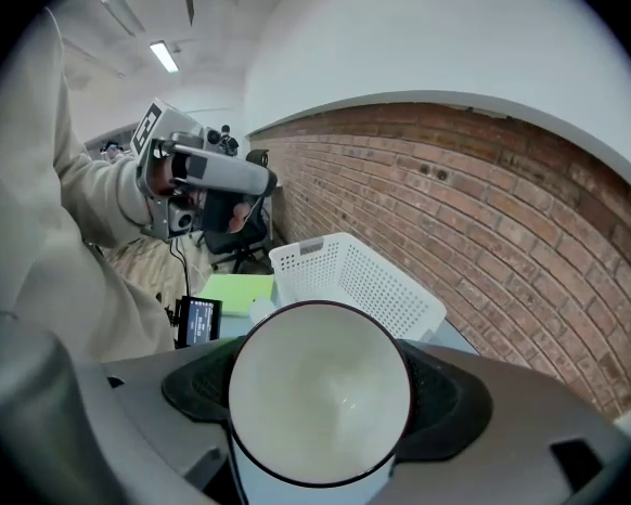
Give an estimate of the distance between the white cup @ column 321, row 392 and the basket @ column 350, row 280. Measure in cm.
My estimate is 45.8 centimeters.
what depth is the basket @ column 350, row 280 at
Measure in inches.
Looks like 20.4 inches.
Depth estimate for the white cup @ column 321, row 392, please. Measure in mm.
73 millimeters.
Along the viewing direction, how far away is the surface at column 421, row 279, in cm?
I'd say 57.0 centimeters.
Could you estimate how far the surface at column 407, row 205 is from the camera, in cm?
Maybe 57.3 centimeters.
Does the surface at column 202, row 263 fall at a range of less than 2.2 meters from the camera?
Yes
